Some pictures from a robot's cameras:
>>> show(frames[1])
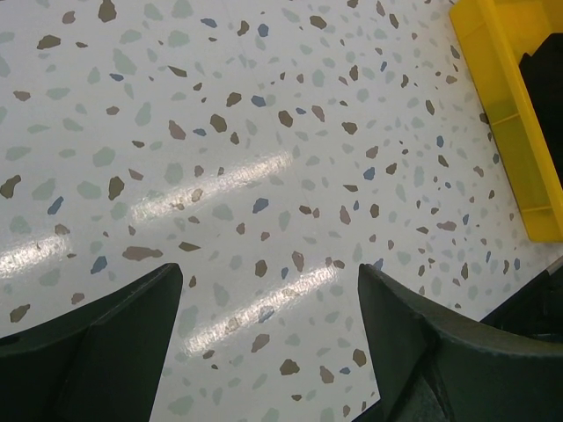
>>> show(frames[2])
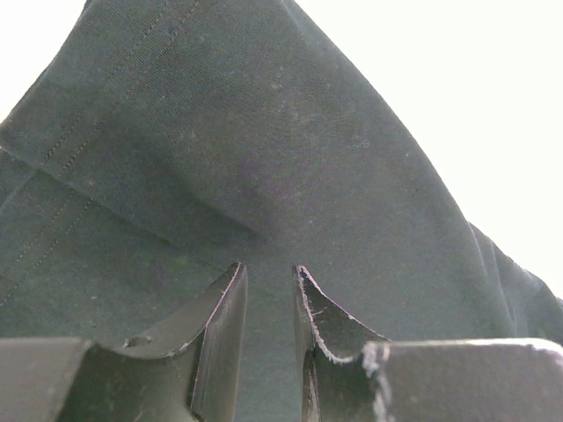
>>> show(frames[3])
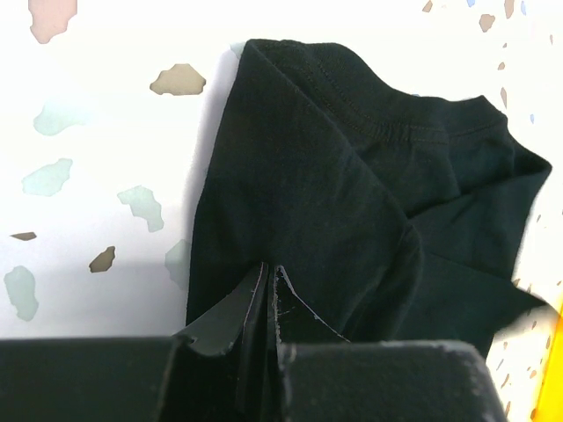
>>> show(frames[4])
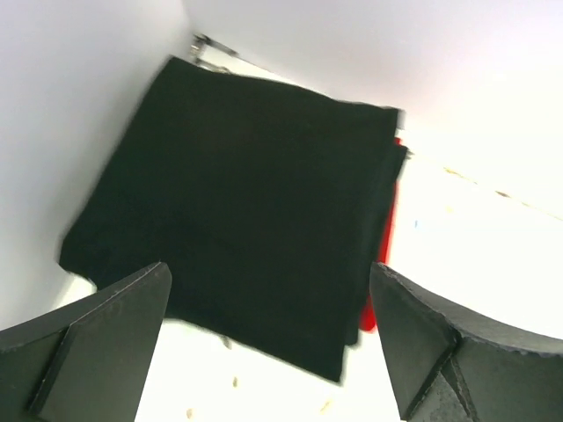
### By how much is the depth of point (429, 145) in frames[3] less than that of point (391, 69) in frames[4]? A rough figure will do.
99 mm.

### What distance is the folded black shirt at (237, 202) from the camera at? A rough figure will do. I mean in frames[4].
Approx. 301 mm.

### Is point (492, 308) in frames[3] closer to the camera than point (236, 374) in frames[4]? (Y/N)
Y.

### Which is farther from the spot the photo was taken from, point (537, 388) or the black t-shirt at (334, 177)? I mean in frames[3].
Point (537, 388).

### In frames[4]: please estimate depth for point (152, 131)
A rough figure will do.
Approx. 321 mm.

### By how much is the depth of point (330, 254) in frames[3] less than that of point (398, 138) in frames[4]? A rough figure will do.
203 mm.

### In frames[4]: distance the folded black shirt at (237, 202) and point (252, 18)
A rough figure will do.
Approx. 168 mm.

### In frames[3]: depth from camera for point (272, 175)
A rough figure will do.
Approx. 139 mm.

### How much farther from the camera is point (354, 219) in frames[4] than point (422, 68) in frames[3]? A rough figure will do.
106 mm.

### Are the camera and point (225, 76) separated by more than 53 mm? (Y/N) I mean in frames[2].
Y.

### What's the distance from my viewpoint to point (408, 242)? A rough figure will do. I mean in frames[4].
Approx. 374 mm.

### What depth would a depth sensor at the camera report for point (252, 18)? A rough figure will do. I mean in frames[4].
Approx. 307 mm.

